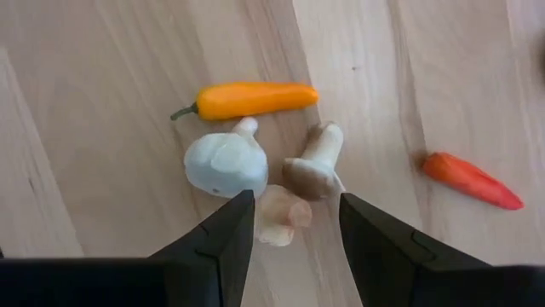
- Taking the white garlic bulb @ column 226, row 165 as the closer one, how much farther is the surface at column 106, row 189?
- Approximately 34 millimeters
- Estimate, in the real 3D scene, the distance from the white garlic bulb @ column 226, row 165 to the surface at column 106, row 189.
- Approximately 77 millimeters
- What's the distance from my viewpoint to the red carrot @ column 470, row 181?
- Approximately 125 millimeters
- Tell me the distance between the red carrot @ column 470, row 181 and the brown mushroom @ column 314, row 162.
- Approximately 74 millimeters
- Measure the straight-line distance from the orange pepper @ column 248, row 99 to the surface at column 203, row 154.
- Approximately 33 millimeters
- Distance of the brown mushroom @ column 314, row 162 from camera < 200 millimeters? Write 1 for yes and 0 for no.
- 1
